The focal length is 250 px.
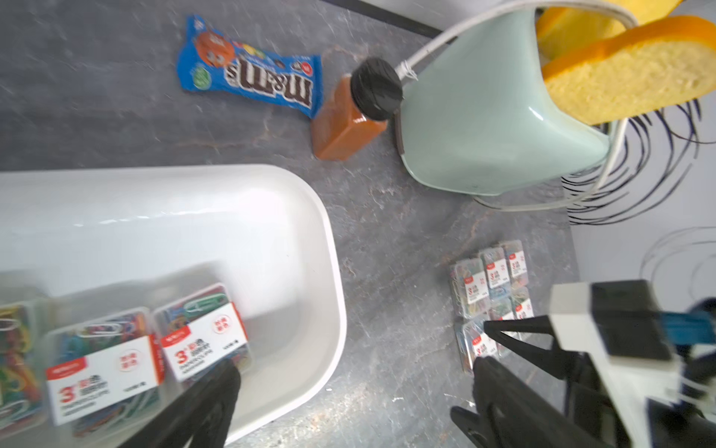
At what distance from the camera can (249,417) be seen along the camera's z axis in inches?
6.64

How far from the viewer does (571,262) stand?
544 mm

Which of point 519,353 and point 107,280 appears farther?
point 519,353

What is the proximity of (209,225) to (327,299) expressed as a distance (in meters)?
0.118

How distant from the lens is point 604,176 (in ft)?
0.901

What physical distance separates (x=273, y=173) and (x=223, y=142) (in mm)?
87

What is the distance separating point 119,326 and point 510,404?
0.224 meters

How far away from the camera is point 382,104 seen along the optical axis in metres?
0.194

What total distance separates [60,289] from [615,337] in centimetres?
34.6

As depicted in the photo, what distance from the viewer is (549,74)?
0.202 metres

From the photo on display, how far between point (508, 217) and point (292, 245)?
392mm

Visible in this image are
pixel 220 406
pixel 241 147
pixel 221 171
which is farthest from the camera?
pixel 241 147

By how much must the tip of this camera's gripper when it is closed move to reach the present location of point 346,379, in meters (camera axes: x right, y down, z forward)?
(-0.009, 0.100, 0.169)

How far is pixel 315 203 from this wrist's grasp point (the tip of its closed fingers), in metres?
0.128

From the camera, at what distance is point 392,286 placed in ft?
1.009

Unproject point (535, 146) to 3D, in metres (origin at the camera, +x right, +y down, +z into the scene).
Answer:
(0.172, -0.072, 0.239)

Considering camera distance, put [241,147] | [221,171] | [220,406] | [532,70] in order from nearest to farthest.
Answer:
1. [220,406]
2. [221,171]
3. [532,70]
4. [241,147]

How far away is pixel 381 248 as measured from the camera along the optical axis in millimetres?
306

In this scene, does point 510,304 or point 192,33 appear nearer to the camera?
point 192,33

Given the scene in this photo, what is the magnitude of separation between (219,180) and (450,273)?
1.001 ft

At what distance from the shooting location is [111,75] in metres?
0.198

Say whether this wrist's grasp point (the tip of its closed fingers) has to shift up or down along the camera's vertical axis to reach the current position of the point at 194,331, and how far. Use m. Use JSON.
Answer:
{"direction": "down", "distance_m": 0.021}

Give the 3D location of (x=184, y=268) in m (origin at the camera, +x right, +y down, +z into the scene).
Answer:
(-0.140, 0.032, 0.205)

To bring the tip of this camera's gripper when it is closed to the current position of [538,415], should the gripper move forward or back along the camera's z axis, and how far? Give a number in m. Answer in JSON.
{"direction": "back", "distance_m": 0.031}

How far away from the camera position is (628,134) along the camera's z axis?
0.518 meters

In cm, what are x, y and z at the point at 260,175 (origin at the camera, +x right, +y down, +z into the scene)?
(-6.8, -3.5, 17.9)

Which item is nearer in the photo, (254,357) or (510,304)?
(254,357)
